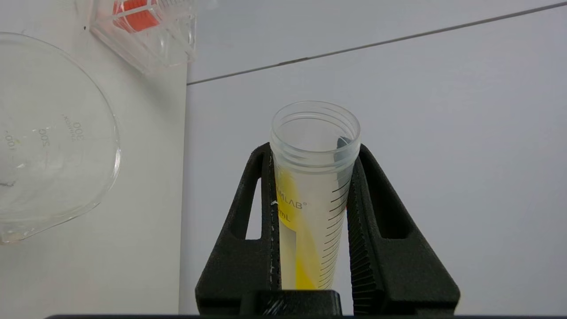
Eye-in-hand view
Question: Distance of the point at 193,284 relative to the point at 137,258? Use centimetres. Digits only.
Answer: 10.2

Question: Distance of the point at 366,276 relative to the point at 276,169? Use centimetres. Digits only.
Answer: 5.2

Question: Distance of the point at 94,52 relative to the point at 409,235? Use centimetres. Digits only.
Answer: 33.1

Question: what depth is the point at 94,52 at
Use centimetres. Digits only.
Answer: 28.5

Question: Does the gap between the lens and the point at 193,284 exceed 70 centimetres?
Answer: Nope

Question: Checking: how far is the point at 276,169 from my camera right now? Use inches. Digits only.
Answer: 4.5

